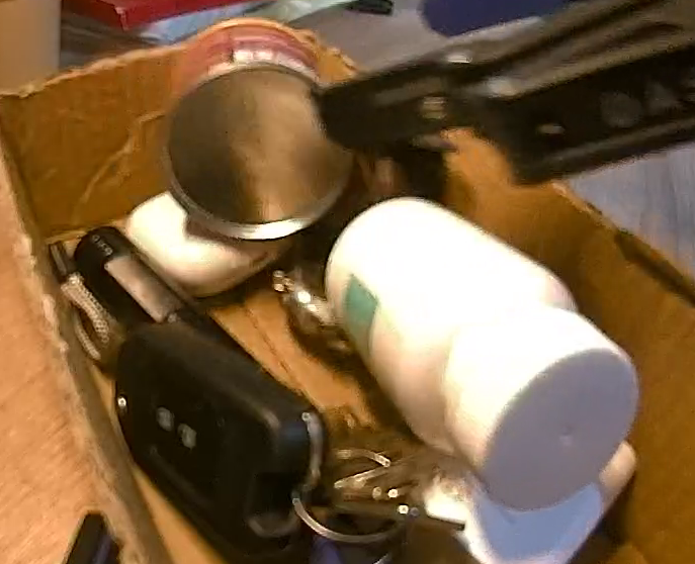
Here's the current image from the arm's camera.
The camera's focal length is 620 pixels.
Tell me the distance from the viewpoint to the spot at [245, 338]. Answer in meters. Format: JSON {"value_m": 0.188}
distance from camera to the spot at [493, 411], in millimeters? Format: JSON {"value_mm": 101}
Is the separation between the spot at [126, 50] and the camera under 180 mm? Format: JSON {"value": false}
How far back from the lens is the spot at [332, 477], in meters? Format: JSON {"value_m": 0.117}
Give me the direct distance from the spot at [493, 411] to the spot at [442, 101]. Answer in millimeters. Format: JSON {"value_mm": 70}
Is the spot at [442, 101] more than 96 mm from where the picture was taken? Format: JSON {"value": true}
